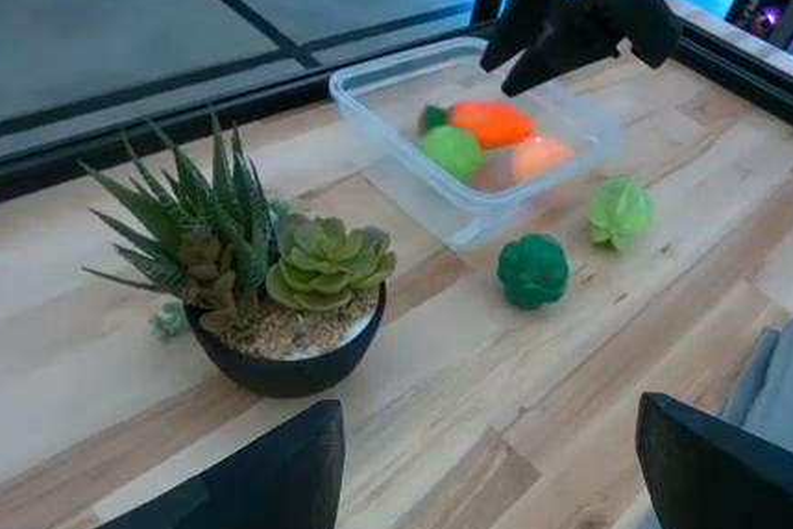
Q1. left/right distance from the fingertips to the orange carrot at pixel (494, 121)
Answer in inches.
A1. 1.5 right

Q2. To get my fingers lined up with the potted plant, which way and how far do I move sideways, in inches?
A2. 3.4 left

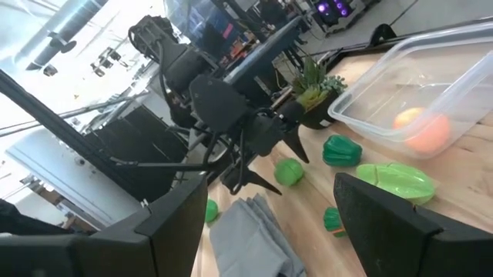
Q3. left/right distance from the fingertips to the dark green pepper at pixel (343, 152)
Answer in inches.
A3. 4.9 right

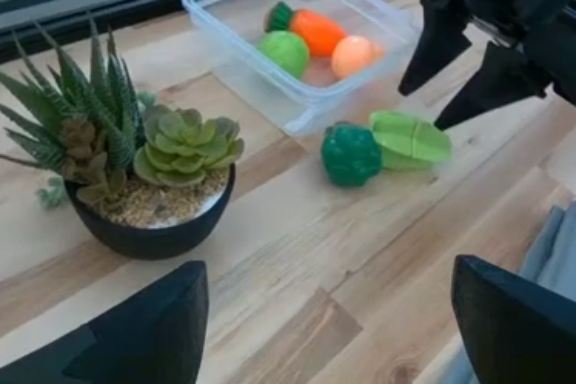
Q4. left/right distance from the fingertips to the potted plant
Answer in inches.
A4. 3.6 left

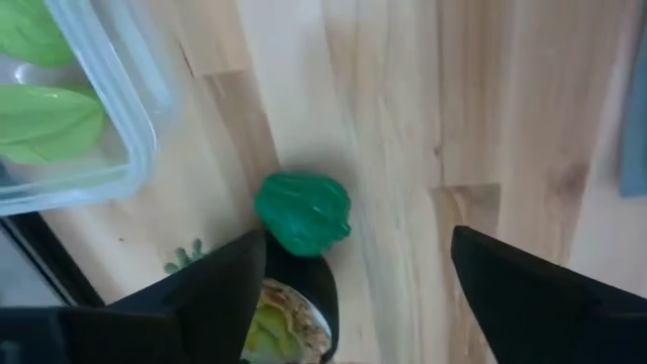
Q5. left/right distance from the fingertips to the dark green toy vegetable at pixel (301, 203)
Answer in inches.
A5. 0.9 left

